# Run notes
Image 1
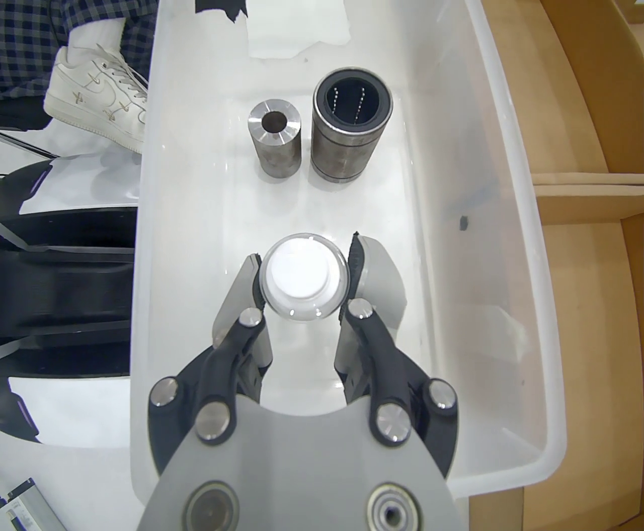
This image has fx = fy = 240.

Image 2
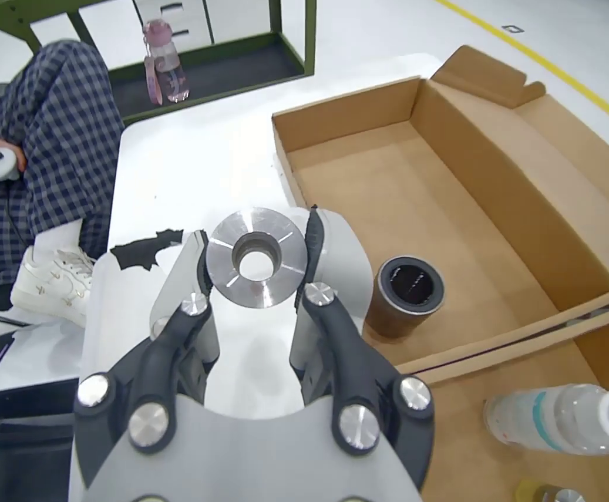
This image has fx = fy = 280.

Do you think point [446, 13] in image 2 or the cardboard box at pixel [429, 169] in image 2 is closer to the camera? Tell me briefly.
Closer: the cardboard box at pixel [429, 169] in image 2
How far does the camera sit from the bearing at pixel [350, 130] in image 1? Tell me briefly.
Around 0.148 m.
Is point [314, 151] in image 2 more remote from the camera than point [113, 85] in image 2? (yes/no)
No.
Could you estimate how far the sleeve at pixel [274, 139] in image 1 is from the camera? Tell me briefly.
About 0.167 m from the camera.
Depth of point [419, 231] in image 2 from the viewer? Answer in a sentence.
It's about 0.337 m away.
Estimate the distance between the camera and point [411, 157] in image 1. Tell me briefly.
Maybe 0.219 m.
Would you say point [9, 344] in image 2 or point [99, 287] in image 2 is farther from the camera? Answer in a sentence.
The more distant is point [9, 344] in image 2.
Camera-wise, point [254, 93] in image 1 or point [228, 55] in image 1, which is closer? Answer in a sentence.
That would be point [228, 55] in image 1.
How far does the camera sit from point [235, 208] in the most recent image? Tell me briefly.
About 0.366 m from the camera.
